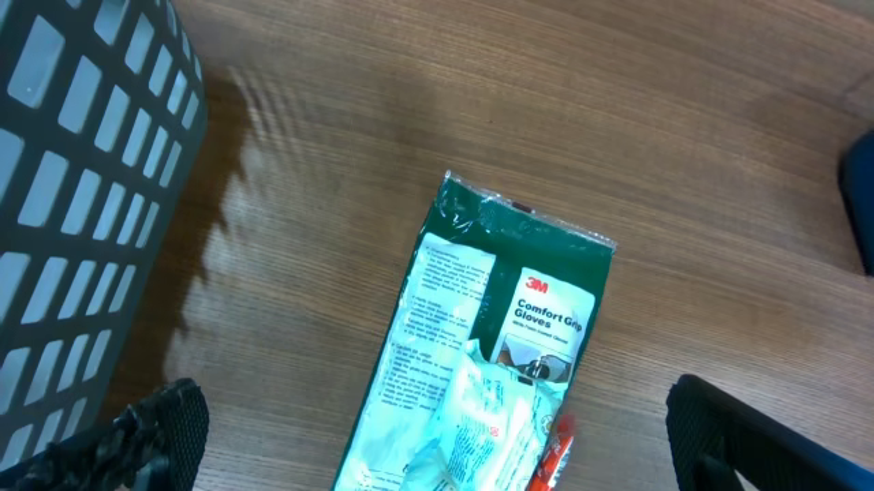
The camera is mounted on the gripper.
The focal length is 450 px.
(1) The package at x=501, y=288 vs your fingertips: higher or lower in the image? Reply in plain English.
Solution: In the image, the package at x=501, y=288 appears higher than the fingertips.
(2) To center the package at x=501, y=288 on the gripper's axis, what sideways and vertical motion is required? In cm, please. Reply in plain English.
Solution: Move the gripper 4.3 cm to the right and 8.5 cm down.
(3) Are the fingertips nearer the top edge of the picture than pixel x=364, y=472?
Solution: Yes.
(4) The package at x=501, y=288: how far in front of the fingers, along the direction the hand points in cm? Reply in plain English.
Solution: It's 18.6 cm.
